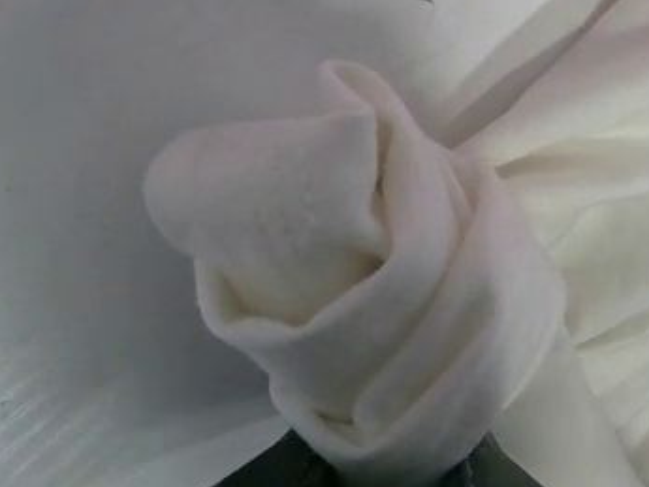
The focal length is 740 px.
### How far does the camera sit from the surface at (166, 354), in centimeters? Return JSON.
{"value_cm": 13.3}

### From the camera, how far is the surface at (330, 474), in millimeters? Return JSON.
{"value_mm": 101}

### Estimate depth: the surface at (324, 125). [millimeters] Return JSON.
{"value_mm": 118}

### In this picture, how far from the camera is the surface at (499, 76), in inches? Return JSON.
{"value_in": 5.2}

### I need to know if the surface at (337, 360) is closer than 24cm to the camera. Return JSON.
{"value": true}

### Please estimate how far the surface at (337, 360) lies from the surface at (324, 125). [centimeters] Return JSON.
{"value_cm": 3.7}

